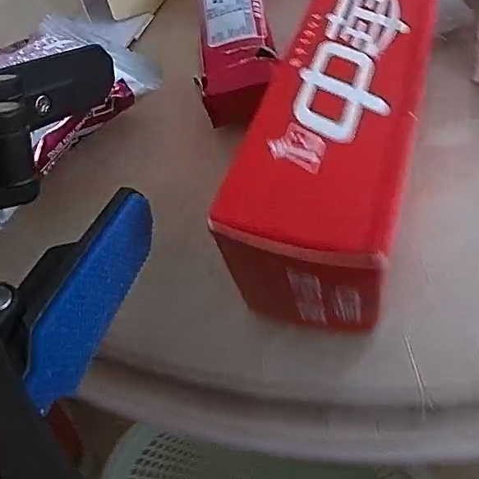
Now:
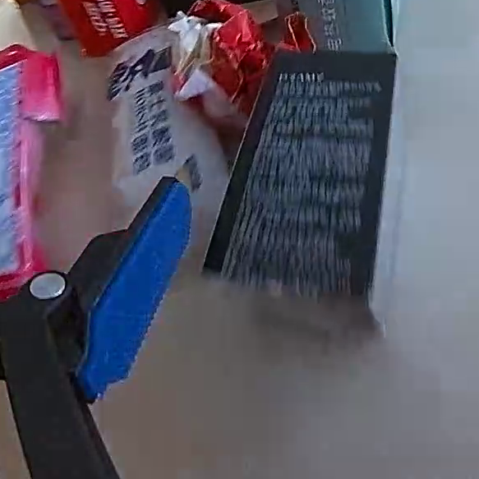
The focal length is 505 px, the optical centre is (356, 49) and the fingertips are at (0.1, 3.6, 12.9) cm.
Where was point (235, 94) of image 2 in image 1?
out of view
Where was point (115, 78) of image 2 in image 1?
out of view
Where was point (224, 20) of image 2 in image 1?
out of view
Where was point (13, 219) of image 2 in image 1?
[247, 1]
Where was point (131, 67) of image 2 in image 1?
out of view
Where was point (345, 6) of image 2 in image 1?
out of view
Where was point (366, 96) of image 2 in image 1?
out of view
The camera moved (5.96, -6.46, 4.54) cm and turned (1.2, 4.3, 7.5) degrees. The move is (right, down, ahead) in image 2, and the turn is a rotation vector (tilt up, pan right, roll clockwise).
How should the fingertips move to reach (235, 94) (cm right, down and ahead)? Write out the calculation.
Match in image 1: out of view, so can't triangulate
Depth ≈ 15.8 cm
Right of the camera = (x − centre x) × depth / focal length = (235 − 356) × 15.8 / 505 = -3.8 cm
Down from the camera = (y − centre y) × depth / focal length = (94 − 49) × 15.8 / 505 = 1.4 cm
Offset = (right, down, depth) − fingertips = (-3.8, 1.4, 15.8) − (0.1, 3.6, 12.9) = (-3.9, -2.2, 2.9) cm
Would closing now pinch that exact spot? no
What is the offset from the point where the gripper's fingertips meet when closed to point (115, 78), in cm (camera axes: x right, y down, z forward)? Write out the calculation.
Match in image 1: out of view, so can't triangulate
Depth ≈ 19.4 cm
Right of the camera ≈ -10.1 cm
Down from the camera ≈ 1.2 cm
Offset = (right, down, depth) − fingertips = (-10.1, 1.2, 19.4) − (0.1, 3.6, 12.9) = (-10.2, -2.4, 6.5) cm
Would closing now pinch that exact spot? no
